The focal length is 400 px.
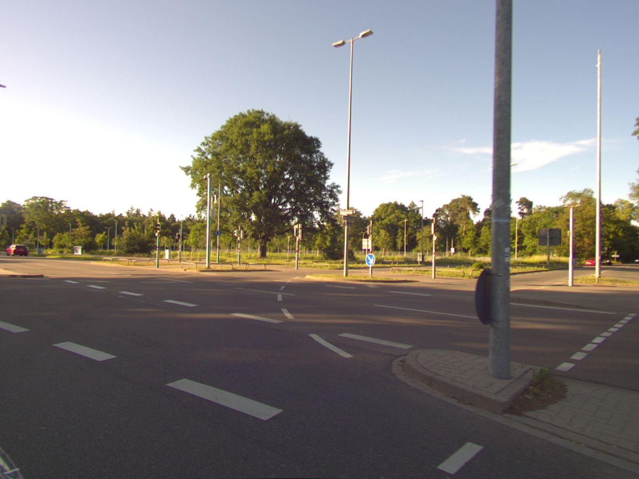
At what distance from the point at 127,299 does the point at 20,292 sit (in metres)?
4.56

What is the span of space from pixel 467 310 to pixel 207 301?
21.7 ft

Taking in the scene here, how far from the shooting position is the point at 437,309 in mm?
9709

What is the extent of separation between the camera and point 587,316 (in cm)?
934

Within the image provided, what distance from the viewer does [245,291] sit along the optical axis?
43.8ft

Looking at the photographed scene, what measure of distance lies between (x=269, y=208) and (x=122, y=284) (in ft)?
110

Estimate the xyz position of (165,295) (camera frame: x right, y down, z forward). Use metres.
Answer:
(-4.56, 1.62, 11.50)

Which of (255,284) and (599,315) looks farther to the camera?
(255,284)

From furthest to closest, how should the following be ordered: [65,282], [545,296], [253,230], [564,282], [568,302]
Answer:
[253,230]
[564,282]
[65,282]
[545,296]
[568,302]

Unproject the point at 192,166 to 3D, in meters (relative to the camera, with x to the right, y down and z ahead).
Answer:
(-17.65, -9.86, 54.40)

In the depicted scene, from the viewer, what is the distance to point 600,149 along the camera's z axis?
84.7 ft

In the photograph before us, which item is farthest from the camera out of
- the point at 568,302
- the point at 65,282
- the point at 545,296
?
the point at 65,282

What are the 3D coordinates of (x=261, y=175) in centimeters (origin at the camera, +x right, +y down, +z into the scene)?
(-678, -730, 4621)

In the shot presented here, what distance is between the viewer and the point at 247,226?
174 feet

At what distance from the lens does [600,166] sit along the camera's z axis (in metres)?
25.8

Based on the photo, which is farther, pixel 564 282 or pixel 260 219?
pixel 260 219

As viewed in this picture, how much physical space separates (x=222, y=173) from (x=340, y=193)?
1690 centimetres

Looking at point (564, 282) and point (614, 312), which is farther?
point (564, 282)

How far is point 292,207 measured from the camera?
55.2 metres

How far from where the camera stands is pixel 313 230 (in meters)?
51.4

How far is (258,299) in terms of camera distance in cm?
1102

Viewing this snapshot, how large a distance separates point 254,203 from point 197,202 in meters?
14.0

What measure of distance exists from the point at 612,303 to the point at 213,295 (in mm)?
11358
